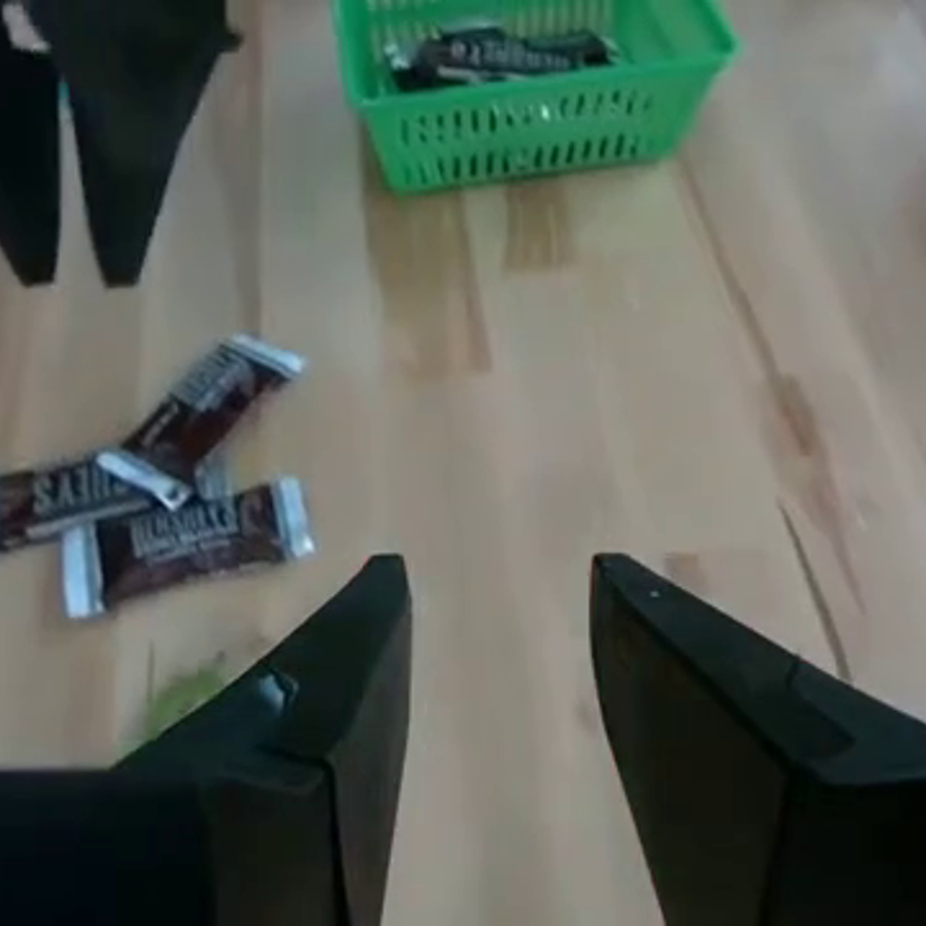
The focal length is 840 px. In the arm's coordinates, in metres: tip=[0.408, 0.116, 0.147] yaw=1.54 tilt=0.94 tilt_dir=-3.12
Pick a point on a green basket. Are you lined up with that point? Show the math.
Green basket: pixel (459, 137)
Going straight down, the gripper lands at: (518, 812)
Gap right in the picture: about -0.010 m
Gap up in the picture: about 0.243 m
Picture right, in the arm's axes = (cos(yaw), sin(yaw)) = (cos(1.54), sin(1.54)) = (0.031, 1.000)
Picture up, in the arm's axes = (-sin(yaw), cos(yaw)) = (-1.000, 0.031)
Move = gap right * picture right + gap up * picture up = -0.010 * (0.031, 1.000) + 0.243 * (-1.000, 0.031) = (-0.243, -0.002) m
Goal = tip + move = (0.408, 0.116) + (-0.243, -0.002) = (0.165, 0.114) m
Distance to move = sqrt((-0.243)^2 + (-0.002)^2) = 0.243 m
Lined up (within 0.02 m)? 0.243 >= 0.02, so no
